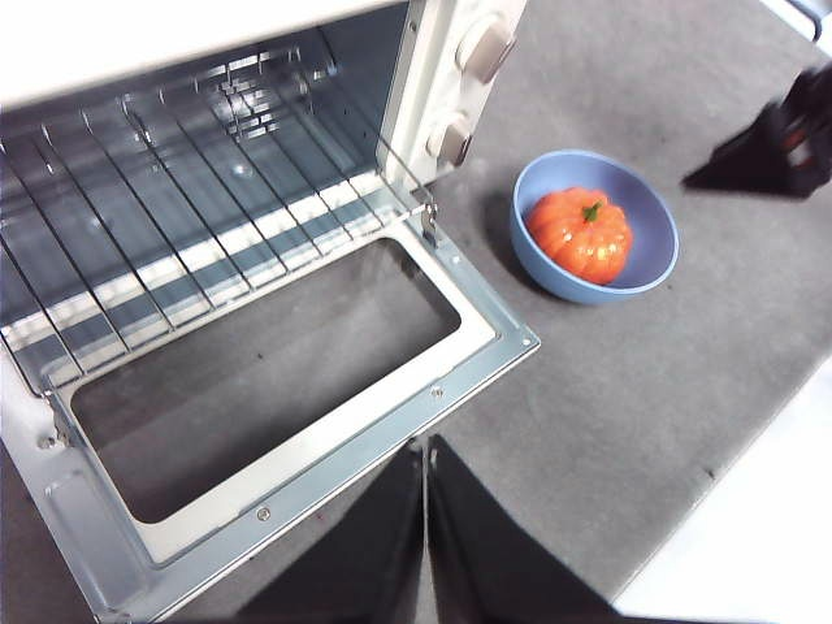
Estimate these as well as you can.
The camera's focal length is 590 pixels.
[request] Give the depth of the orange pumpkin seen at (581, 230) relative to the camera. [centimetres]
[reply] 44.3 cm
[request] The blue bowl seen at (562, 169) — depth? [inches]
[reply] 19.5 in
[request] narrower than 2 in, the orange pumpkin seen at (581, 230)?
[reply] Nope
